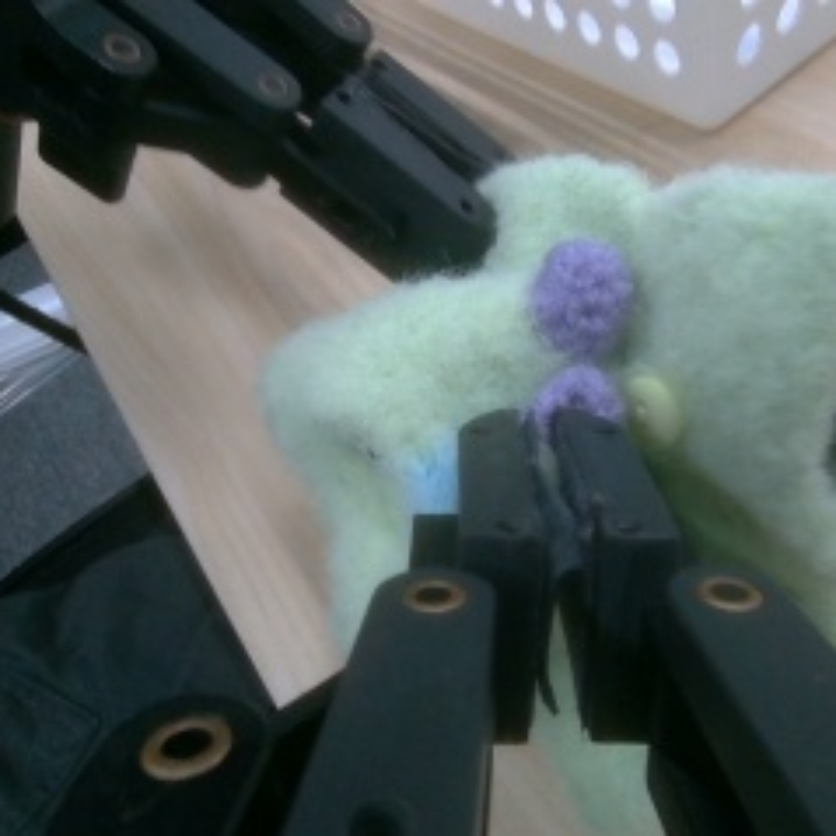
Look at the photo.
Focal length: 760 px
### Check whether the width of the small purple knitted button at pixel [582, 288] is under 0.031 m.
yes

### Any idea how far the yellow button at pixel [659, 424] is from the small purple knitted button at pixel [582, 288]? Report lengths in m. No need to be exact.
It comes to 0.02 m.

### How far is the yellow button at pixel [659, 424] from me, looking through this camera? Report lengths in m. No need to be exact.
It's roughly 0.09 m from the lens.

